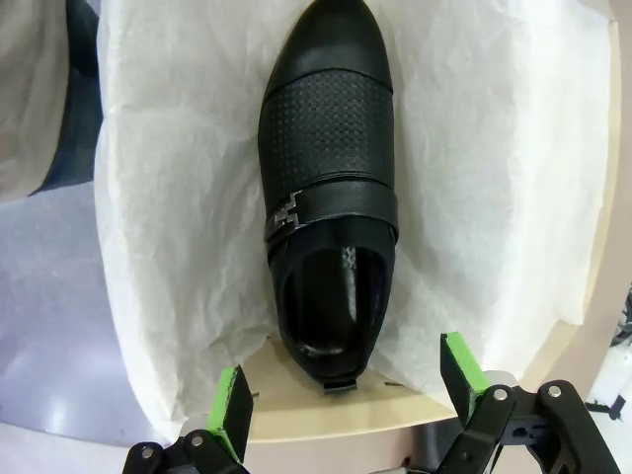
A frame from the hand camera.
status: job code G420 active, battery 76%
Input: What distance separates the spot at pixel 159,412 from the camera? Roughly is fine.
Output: 183 millimetres.
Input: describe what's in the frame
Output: A single black slip-on style shoe with a strap lies on white paper in an open box, with two gripper fingers reaching in from the bottom of the view.
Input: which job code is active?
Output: G420
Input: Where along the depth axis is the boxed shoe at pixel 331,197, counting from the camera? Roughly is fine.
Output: 193 millimetres.
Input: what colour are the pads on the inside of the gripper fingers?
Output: bright green
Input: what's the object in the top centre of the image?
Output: a black shoe
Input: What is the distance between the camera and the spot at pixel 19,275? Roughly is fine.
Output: 1060 millimetres.
